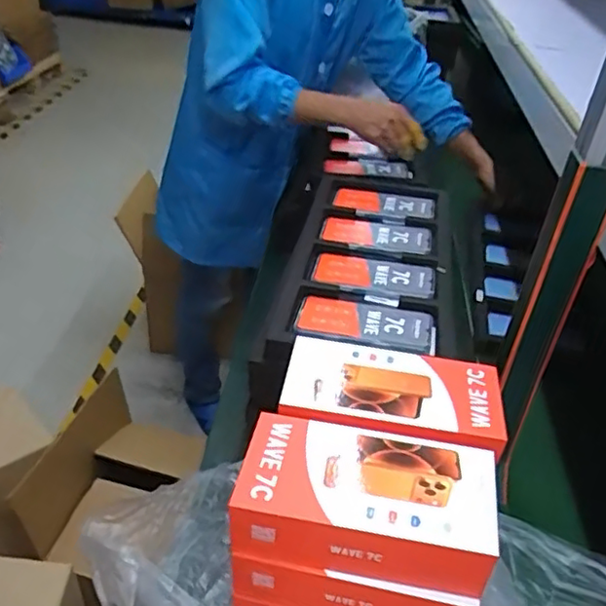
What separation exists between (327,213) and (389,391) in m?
0.542

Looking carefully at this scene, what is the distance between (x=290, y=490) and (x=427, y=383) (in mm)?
163

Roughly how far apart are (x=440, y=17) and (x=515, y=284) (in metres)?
1.130

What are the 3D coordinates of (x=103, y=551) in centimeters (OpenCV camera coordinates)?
(-21.4, 26.7, 64.2)

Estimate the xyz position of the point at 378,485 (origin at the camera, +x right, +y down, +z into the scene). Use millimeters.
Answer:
(54, 130, 426)

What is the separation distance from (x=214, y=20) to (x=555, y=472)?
0.948m

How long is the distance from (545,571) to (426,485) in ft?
1.145

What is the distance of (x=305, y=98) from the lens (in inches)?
45.17

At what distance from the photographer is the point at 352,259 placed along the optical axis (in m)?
0.892

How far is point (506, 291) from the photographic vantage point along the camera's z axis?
1.128 m

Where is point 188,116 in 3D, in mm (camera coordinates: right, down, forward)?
(-244, -396, 1364)

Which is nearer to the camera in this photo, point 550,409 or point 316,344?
point 316,344

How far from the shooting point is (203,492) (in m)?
0.706

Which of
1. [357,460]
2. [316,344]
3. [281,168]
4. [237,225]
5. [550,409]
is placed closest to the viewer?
[357,460]

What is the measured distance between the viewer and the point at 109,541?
67.5cm

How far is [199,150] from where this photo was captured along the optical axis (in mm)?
1380

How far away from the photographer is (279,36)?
4.569ft

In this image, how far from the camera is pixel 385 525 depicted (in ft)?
1.304

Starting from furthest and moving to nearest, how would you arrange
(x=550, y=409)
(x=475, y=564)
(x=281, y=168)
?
1. (x=281, y=168)
2. (x=550, y=409)
3. (x=475, y=564)

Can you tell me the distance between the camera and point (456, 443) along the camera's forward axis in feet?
1.502

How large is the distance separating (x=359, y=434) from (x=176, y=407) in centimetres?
149.5

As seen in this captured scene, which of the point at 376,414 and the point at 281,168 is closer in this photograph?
the point at 376,414

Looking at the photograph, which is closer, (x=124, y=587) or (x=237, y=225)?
(x=124, y=587)
